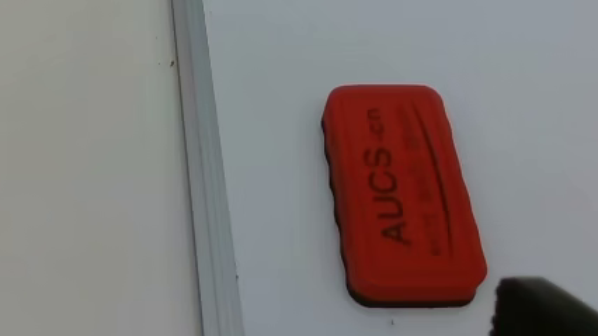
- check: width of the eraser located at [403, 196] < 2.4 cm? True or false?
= false
